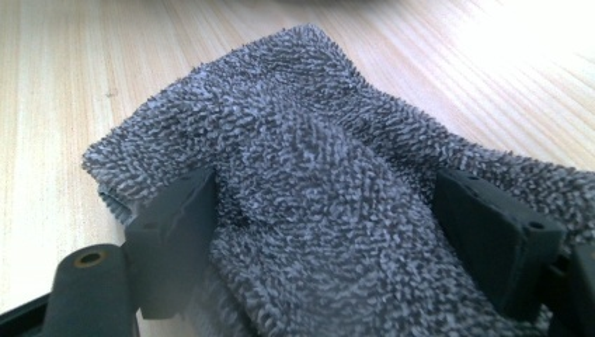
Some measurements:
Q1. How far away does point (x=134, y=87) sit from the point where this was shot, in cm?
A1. 15.1 centimetres

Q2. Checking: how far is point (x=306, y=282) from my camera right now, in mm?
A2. 76 millimetres

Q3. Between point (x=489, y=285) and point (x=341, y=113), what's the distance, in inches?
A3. 2.5 inches

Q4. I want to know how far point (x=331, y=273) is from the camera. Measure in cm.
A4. 7.7 centimetres

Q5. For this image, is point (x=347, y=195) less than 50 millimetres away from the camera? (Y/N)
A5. N

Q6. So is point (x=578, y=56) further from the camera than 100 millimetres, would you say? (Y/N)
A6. Y

